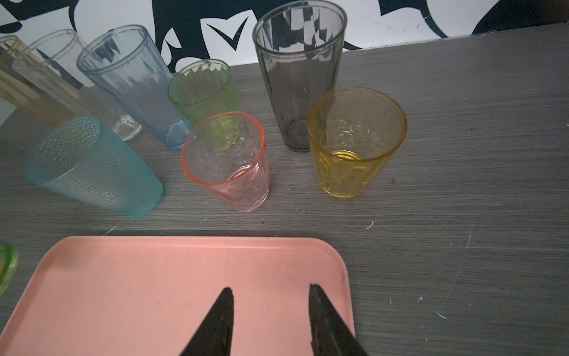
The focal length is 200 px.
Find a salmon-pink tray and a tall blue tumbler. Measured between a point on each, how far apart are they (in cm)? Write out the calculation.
Salmon-pink tray: at (117, 295), depth ≈ 23.1 cm
Tall blue tumbler: at (121, 62), depth ≈ 20.7 cm
Offset across the image ≈ 24.2 cm
Depth offset = 23.1 - 20.7 = 2.4 cm
Straight-line distance = √(offset across the image² + depth offset²) = √(24.2² + 2.4²) = 24.3 cm
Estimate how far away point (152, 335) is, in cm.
20.5
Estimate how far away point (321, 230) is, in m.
0.23
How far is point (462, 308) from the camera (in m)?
0.18
